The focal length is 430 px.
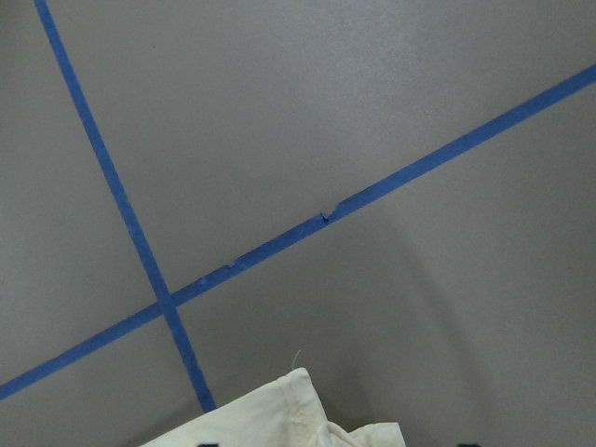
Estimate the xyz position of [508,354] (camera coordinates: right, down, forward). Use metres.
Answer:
(0.124, 0.078, 0.255)

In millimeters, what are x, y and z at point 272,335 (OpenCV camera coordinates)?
(-18, 75, 284)

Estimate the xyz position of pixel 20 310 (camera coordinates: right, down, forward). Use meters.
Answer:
(-0.212, 0.067, 0.327)

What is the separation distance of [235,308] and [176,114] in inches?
5.99

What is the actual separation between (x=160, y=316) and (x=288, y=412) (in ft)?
0.361

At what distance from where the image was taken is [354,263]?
28.1 centimetres

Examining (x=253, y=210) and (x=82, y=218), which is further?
(x=82, y=218)

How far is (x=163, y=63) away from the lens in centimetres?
33.4

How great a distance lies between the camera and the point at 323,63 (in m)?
0.307

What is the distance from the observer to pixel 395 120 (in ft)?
0.951

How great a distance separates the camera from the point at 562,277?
25.5 cm

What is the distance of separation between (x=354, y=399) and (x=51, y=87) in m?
0.336

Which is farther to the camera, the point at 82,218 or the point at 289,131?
the point at 82,218

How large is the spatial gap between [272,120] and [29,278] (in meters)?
0.222

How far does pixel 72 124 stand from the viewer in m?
0.344

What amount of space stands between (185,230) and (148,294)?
53 mm

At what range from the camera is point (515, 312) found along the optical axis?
25.8cm

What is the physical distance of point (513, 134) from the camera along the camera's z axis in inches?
10.73

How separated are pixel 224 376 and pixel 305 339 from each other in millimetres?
60

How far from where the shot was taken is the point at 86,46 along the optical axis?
1.156ft

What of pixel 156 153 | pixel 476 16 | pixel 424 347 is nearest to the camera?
pixel 424 347

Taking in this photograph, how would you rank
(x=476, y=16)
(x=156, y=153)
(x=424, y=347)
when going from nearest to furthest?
1. (x=424, y=347)
2. (x=476, y=16)
3. (x=156, y=153)

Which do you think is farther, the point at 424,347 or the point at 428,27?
the point at 428,27
